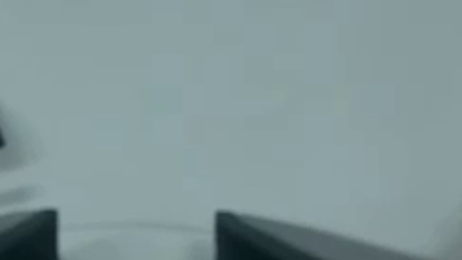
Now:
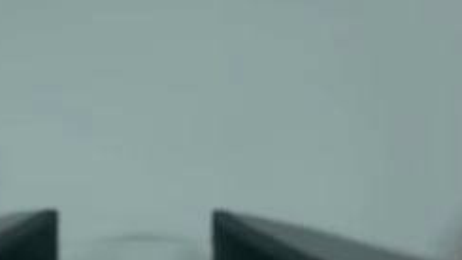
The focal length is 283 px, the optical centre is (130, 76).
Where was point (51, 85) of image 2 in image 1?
[92, 79]
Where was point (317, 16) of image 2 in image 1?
[319, 22]
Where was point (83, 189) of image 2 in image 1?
[116, 164]
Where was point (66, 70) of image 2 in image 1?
[105, 66]
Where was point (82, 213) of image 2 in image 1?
[114, 185]
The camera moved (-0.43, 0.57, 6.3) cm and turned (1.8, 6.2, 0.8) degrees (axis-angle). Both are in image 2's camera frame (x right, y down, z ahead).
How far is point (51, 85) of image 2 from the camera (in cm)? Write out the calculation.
Match in image 1: (92, 79)
Lens distortion: small
Corrected for the turn = (92, 79) rotated by (-1.8, -6.2, -0.8) degrees = (60, 89)
Disparity in x = 60 − 51 = 9 px, too small to triangulate
Estimated depth ≈ 29.4 cm
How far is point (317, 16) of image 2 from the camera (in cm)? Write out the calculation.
Match in image 1: (319, 22)
Lens distortion: too large to triangulate
Estimated depth ≈ 26.9 cm
